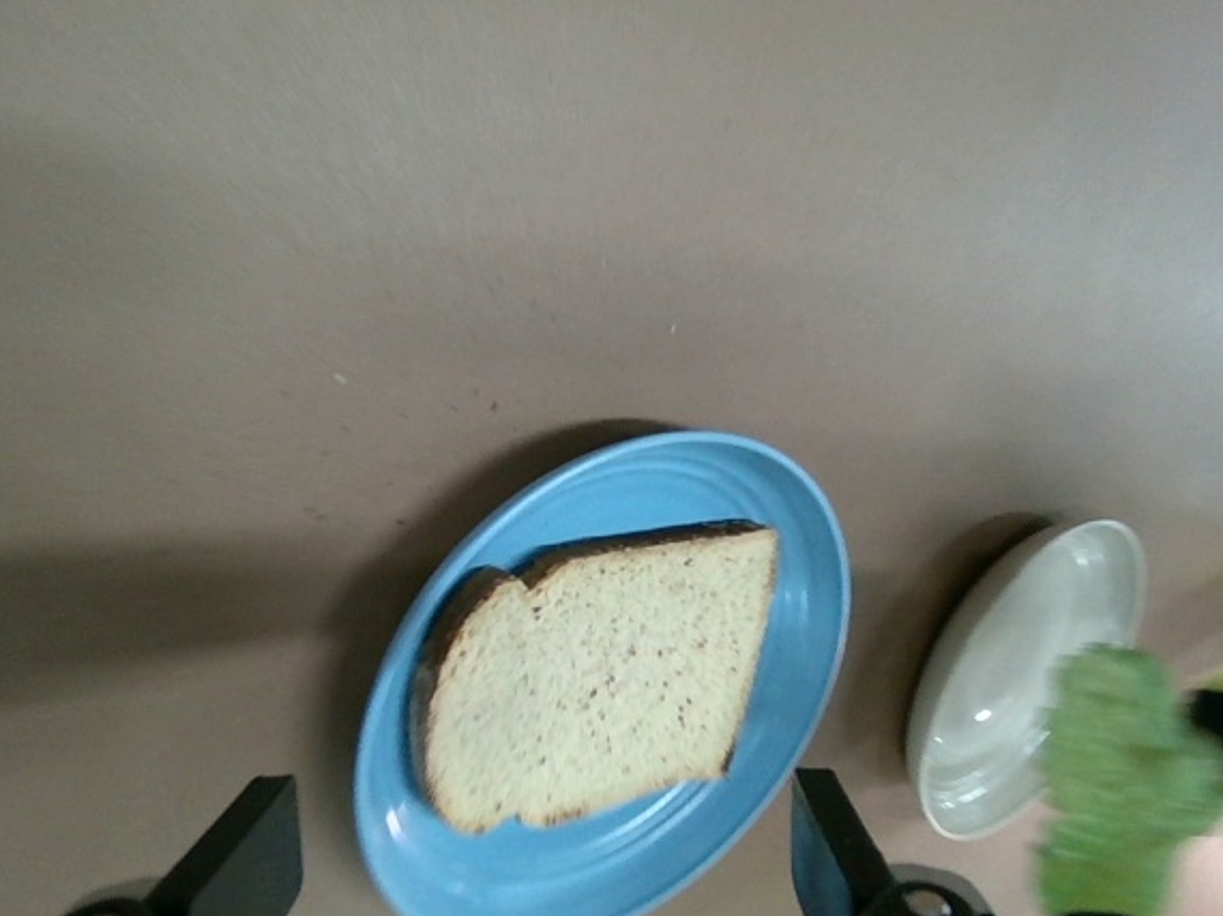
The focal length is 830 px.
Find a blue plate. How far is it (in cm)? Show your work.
Location: (507, 891)
Opposite edges: (389, 902), (809, 481)
Size in the image = sqrt((809 - 389)^2 + (902 - 481)^2) = 595 px
Real size: about 19.6 cm
Distance from the camera = focal length * real size / size in the image = 830 * 19.6 / 595 = 27.3 cm
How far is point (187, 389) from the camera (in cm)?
20.1
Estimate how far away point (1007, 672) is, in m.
0.481
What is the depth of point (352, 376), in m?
0.223
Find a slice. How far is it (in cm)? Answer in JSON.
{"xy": [584, 681], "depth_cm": 28.3}
